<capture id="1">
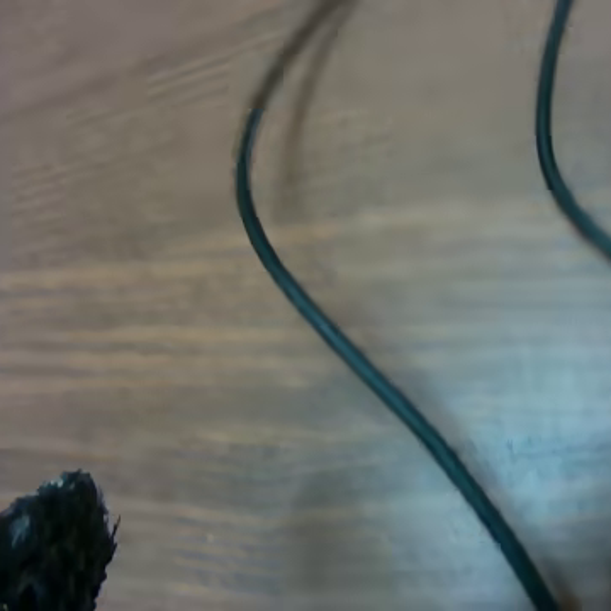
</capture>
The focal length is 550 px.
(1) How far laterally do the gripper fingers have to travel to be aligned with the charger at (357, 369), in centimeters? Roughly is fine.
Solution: Left by 1 centimeter.
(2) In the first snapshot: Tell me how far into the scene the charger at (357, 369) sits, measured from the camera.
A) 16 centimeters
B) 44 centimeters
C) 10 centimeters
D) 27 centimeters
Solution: A
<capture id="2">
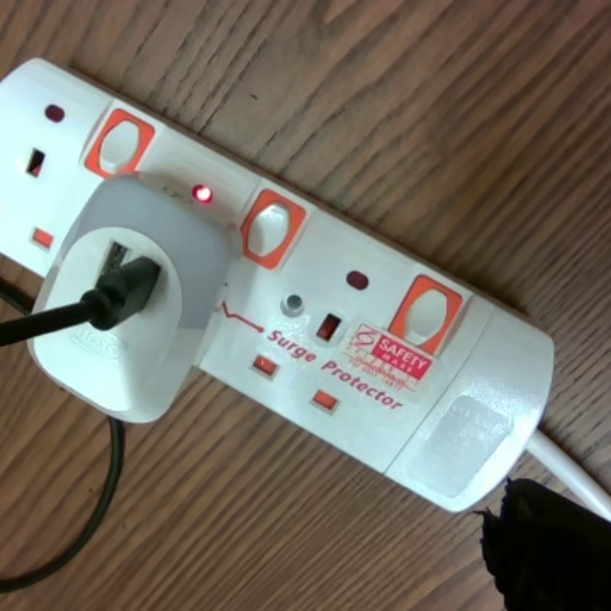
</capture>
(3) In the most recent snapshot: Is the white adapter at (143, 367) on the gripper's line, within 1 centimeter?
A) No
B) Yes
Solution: A
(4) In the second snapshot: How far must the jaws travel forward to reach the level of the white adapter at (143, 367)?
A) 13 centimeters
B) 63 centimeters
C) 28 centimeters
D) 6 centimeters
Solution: D
